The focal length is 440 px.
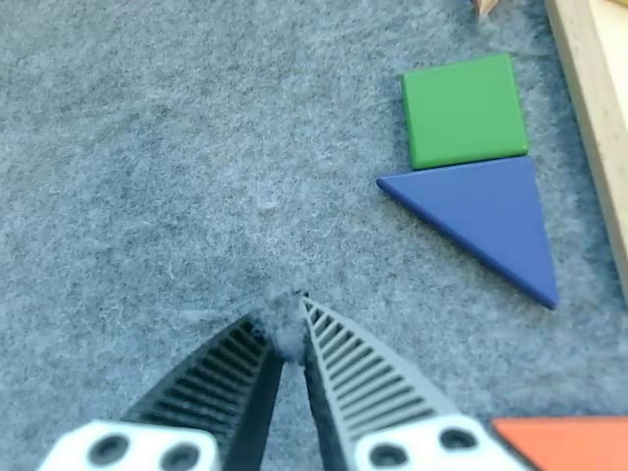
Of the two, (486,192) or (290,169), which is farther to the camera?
(290,169)

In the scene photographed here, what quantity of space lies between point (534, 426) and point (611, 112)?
0.316 ft

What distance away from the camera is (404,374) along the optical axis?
0.299 ft

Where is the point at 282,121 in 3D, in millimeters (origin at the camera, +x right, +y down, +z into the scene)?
(-12, -43, 167)

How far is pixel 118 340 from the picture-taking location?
6.50 inches

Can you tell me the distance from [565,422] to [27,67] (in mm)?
253

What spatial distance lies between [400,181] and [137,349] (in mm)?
111

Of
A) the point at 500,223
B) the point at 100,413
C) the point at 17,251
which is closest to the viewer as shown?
the point at 500,223

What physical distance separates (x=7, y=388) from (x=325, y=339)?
143 millimetres

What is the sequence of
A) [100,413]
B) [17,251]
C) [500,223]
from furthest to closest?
1. [17,251]
2. [100,413]
3. [500,223]

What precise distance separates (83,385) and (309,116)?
0.130 metres

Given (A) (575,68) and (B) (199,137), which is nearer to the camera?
(A) (575,68)

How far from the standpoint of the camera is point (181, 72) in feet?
0.600

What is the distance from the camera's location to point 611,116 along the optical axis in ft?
0.446

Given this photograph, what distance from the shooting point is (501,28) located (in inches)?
6.04

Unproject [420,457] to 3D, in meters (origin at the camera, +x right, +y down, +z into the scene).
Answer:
(0.016, 0.035, 0.070)

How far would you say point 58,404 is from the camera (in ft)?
0.544

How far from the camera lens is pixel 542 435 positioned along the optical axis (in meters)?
0.120

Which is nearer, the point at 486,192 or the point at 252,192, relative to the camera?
the point at 486,192

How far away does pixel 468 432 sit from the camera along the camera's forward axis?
0.074m

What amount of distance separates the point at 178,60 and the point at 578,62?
148 millimetres

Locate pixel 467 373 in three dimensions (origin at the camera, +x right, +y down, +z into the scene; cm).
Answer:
(4.6, 4.1, 13.4)

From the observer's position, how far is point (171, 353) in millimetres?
159
